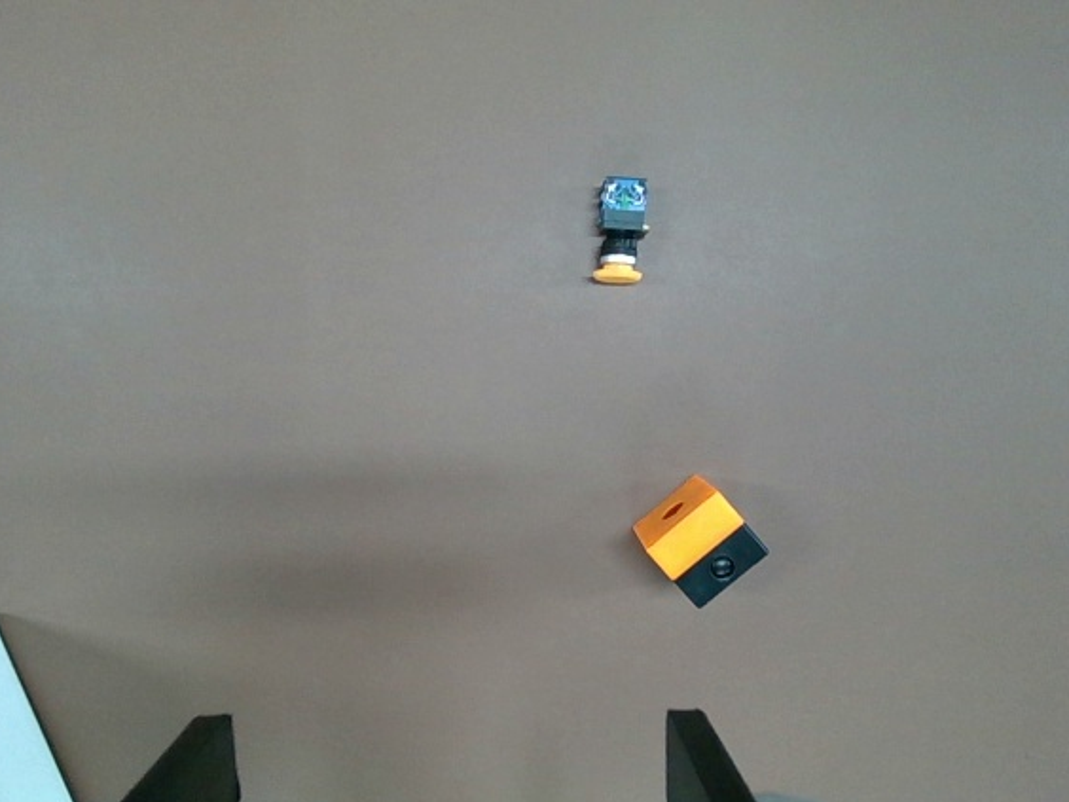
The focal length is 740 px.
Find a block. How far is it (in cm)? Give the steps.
Pixel: (694, 535)
Endpoints: (665, 500), (732, 580)
Size in pixels = √((732 − 665)² + (580 − 500)²) = 104 px
Physical size ≈ 8.5 cm
Depth = focal length × physical size / size in pixels = 740 × 8.5 / 104 = 60.5 cm
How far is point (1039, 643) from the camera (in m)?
0.639
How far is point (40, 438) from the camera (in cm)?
64.0
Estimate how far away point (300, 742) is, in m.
0.679
